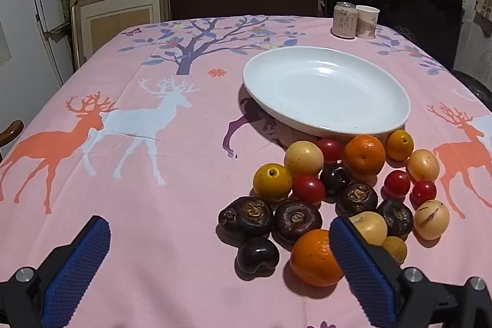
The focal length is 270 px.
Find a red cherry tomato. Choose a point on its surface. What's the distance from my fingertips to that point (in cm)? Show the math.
Where the fingertips would meet: pixel (218, 214), depth ≈ 13.1 cm
Red cherry tomato: pixel (308, 188), depth ≈ 23.4 cm
Ahead = object depth − fingertip depth = 23.4 − 13.1 = 10.3 cm
Right of the fingertips ≈ 8.3 cm
Down from the fingertips ≈ 0.6 cm
Total distance = √(ahead² + right² + down²) = √(10.3² + 8.3² + 0.6²) = 13.2 cm
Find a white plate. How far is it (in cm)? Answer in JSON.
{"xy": [315, 90], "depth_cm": 39.2}
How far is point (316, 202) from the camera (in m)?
0.23
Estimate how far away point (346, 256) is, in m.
0.09
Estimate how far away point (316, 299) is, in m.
0.17
